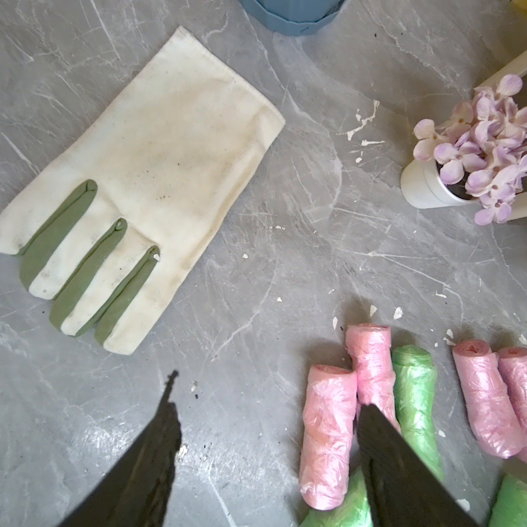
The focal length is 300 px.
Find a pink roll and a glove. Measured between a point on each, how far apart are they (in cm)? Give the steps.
Pink roll: at (492, 418), depth ≈ 28.7 cm
Glove: at (112, 223), depth ≈ 24.5 cm
Offset in the image plane ≈ 38.3 cm
Depth offset = 28.7 - 24.5 = 4.2 cm
Total distance = √(offset in the image plane² + depth offset²) = √(38.3² + 4.2²) = 38.5 cm
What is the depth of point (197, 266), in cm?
26.8
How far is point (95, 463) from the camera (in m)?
0.234
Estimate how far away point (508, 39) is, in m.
0.395
